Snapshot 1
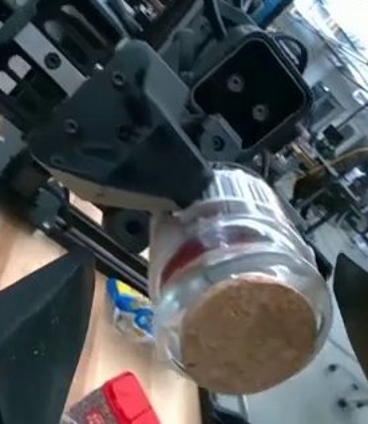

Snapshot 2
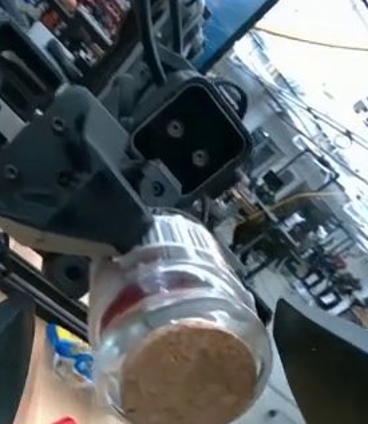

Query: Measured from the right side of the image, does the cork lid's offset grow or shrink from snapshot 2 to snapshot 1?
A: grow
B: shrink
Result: B
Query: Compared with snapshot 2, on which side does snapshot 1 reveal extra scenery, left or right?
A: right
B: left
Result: B
